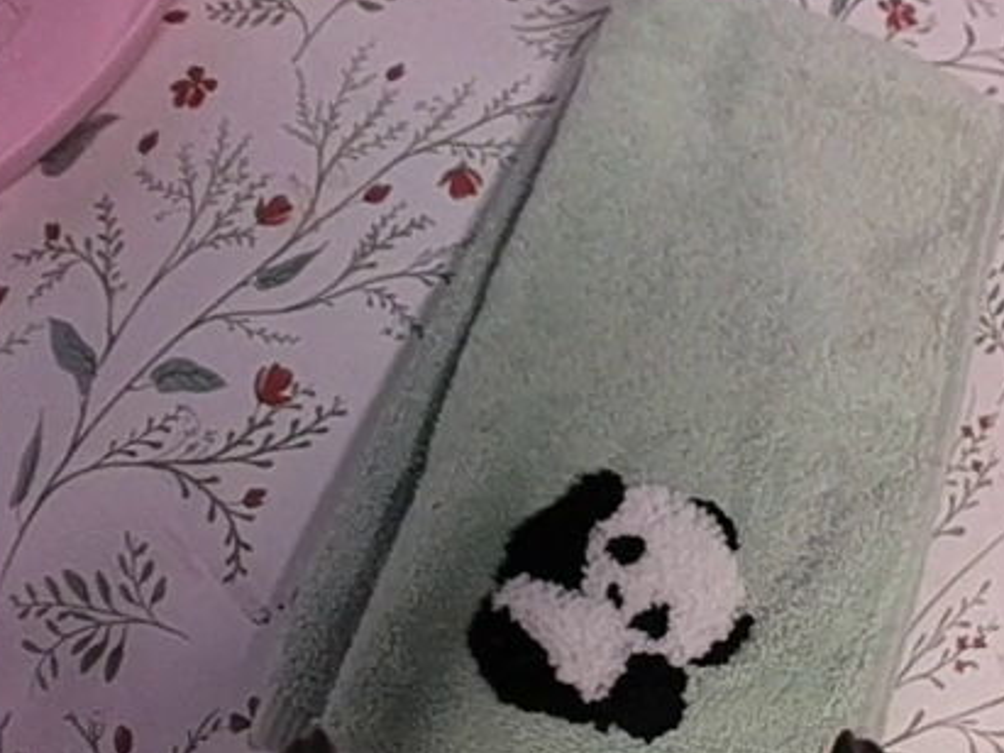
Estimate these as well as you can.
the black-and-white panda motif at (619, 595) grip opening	5.7 centimetres
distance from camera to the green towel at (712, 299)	20.6 centimetres
